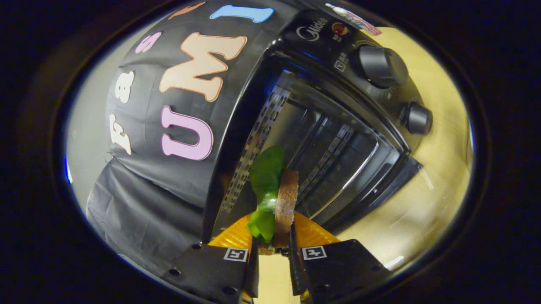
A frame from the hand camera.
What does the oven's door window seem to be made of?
Glass, by the look of it.

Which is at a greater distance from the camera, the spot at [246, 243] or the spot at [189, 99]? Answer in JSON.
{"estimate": "spot at [189, 99]"}

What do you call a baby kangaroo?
A joey.

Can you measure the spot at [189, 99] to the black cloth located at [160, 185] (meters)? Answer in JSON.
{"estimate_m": 0.741}

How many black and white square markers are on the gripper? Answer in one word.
Two

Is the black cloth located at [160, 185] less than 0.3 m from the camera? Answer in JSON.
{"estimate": false}

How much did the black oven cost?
Can't tell from the photo.

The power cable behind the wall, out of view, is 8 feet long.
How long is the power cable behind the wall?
8 feet.

